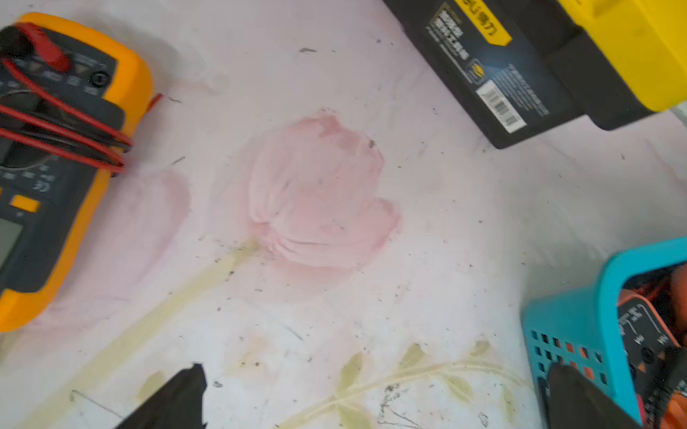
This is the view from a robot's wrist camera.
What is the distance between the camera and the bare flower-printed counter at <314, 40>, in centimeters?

The bare flower-printed counter at <314, 40> sits about 27.5 cm away.

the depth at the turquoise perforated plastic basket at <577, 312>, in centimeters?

I'd say 21.5 cm.

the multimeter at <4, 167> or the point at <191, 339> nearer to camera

Should be the multimeter at <4, 167>.

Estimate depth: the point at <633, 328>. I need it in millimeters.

About 234 mm.

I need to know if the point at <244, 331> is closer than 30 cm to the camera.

Yes

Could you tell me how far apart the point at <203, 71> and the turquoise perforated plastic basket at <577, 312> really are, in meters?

0.285 m

